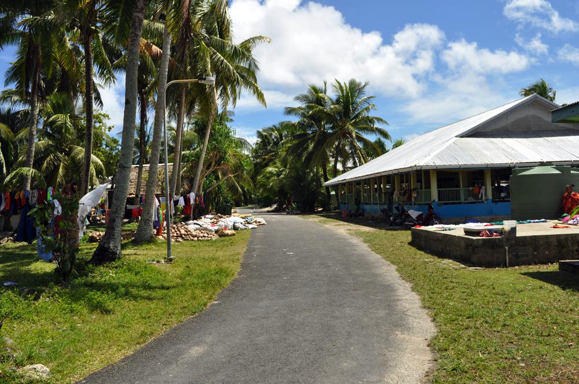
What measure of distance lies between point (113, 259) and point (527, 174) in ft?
38.7

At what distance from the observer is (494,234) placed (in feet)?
31.4

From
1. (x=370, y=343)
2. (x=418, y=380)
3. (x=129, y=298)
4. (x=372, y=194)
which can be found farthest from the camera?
(x=372, y=194)

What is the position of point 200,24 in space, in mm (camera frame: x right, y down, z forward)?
(-4129, -7814, 19312)

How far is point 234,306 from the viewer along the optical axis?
7.02 m

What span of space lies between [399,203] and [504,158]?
5.51 m

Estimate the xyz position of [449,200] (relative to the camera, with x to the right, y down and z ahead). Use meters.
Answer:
(7.85, 0.41, 20.39)

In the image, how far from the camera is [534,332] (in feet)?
16.3

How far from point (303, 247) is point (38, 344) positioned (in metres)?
9.77

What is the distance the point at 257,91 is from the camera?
24.8 m

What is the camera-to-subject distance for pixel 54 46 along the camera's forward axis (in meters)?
16.5

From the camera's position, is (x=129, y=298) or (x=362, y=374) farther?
(x=129, y=298)

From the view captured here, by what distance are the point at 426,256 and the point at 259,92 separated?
16.7 meters

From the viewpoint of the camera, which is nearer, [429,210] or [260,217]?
[429,210]

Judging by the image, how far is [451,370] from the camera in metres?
4.13

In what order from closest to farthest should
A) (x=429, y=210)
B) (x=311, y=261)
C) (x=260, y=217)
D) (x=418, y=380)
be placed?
(x=418, y=380) < (x=311, y=261) < (x=429, y=210) < (x=260, y=217)

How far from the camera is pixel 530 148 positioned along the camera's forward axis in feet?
67.8

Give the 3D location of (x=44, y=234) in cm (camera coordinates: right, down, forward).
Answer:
(-496, 86, 841)

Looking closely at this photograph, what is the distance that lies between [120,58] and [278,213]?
2493 cm

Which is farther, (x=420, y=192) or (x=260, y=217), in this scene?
(x=260, y=217)

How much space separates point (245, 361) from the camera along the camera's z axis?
4598 millimetres

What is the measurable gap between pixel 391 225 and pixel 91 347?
16.3 m

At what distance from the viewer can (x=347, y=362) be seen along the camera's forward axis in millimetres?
4465
